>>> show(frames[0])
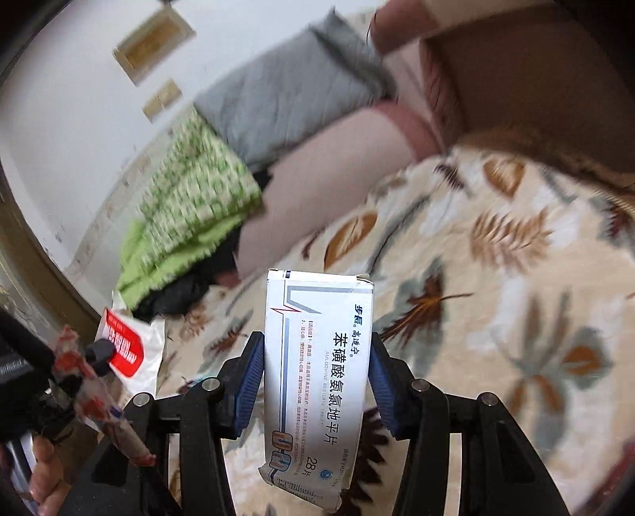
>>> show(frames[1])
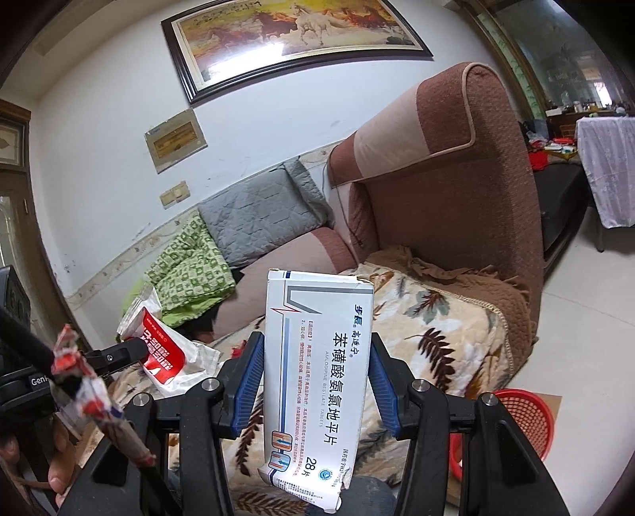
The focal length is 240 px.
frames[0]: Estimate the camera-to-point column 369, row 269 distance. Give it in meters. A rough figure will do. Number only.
0.39
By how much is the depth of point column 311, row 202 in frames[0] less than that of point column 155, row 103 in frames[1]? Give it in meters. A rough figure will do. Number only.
0.32
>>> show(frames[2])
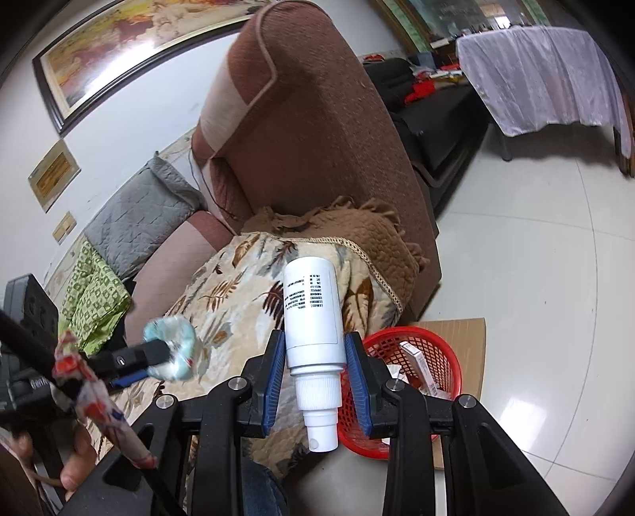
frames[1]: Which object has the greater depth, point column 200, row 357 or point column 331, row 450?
point column 200, row 357
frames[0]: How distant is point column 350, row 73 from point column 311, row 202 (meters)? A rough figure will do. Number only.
0.47
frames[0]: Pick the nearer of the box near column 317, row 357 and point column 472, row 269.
box near column 317, row 357
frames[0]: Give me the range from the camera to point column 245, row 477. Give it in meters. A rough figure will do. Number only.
0.21
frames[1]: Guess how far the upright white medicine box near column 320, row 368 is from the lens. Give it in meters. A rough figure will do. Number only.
0.10
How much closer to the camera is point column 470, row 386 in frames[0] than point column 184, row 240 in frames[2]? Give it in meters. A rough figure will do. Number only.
0.78
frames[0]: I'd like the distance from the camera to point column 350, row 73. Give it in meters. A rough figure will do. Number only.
0.56
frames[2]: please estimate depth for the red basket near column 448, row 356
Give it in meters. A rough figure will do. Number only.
0.29
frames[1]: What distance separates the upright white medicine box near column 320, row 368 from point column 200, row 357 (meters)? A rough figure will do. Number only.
0.12
